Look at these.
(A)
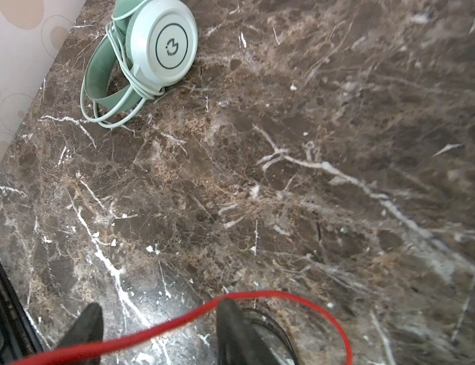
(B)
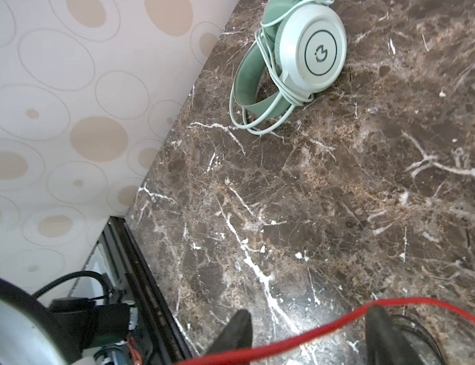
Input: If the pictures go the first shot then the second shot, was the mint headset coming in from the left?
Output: Yes
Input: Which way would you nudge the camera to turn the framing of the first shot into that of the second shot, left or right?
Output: Left
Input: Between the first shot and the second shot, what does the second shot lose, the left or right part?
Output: Right
